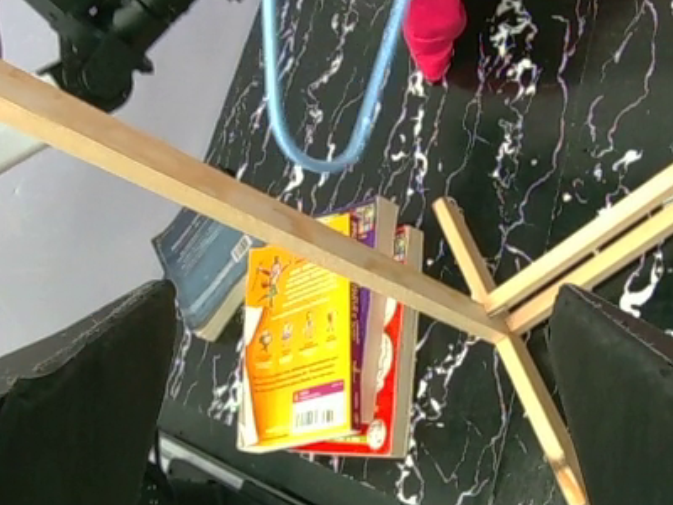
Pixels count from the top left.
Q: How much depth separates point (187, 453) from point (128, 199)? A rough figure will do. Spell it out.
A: One hundred sixty-two millimetres
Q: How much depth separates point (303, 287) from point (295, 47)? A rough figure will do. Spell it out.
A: Two hundred seventy-two millimetres
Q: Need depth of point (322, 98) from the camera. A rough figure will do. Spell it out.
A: Eight hundred two millimetres
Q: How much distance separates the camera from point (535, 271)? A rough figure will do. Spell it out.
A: Four hundred fifty-nine millimetres
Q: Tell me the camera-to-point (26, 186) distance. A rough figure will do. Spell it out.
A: Eight hundred thirty-three millimetres
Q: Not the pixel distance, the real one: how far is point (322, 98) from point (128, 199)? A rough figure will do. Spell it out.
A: Three hundred fifteen millimetres
